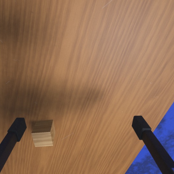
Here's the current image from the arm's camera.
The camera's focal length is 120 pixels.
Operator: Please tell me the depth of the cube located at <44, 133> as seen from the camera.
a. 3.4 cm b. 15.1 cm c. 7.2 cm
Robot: b
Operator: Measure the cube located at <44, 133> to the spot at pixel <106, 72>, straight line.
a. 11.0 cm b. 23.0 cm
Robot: a
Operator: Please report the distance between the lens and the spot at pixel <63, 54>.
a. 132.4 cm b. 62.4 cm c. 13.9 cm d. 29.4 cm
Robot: c
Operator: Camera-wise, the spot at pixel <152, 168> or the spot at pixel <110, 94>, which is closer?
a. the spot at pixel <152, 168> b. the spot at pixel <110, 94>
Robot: b
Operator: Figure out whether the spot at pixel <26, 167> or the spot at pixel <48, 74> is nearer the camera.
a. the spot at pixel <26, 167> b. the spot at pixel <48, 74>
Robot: b
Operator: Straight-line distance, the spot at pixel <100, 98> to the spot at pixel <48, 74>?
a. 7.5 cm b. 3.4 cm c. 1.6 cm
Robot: a
